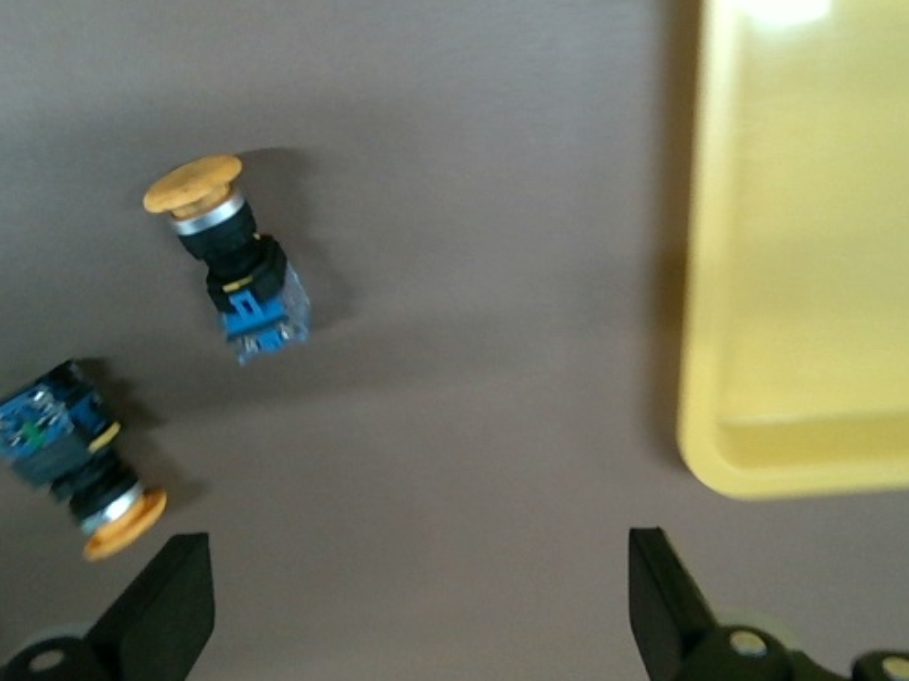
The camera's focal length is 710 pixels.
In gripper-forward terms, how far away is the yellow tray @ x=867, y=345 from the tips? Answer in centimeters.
It's 17.9 cm.
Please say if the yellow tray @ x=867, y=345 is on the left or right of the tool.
Right for the yellow tray @ x=867, y=345.
